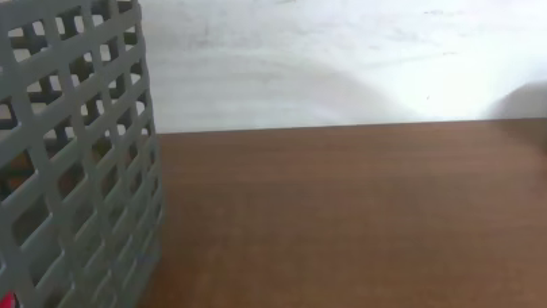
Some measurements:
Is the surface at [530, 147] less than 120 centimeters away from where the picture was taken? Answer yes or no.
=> Yes.
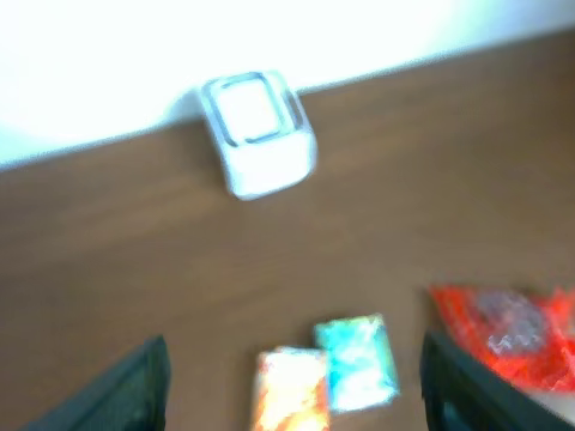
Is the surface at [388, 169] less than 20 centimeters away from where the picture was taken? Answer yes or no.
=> No.
